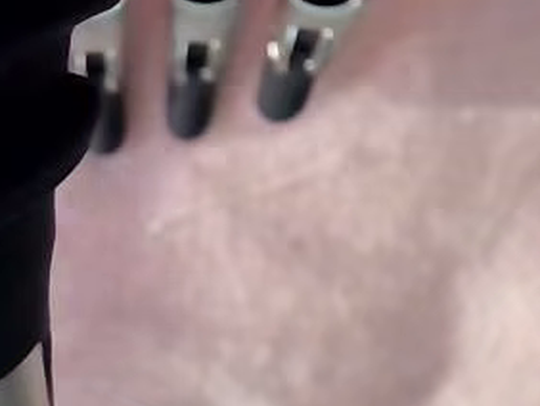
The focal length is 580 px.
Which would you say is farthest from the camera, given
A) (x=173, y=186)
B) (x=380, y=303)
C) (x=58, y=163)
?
(x=380, y=303)

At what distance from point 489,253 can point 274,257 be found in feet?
0.254

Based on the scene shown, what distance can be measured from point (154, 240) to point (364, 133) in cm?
7.3

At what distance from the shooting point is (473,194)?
21.1cm

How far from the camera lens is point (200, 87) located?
0.154 m

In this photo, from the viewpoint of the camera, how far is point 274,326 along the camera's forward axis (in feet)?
0.681

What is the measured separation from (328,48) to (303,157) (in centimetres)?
4.7

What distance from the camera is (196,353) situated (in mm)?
204

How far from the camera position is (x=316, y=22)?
13.0 centimetres

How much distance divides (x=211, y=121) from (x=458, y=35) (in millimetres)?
77

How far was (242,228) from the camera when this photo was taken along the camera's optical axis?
0.187 meters

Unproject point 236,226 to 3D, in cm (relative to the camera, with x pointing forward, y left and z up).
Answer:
(18.6, 1.1, -0.8)

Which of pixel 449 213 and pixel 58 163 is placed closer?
pixel 58 163

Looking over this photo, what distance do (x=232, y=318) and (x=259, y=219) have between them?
3.8cm

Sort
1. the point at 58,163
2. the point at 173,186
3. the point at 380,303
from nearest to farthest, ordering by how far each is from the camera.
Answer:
the point at 58,163
the point at 173,186
the point at 380,303

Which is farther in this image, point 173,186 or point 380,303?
point 380,303

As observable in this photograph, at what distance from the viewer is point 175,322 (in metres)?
0.195

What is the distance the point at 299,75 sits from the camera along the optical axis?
153 mm

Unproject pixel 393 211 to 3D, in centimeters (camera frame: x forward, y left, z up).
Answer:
(20.1, -3.9, -0.3)

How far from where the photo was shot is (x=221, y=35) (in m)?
0.135

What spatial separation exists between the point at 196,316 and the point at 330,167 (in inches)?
2.62

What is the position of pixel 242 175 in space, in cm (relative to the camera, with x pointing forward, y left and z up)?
(18.0, 0.9, 0.9)
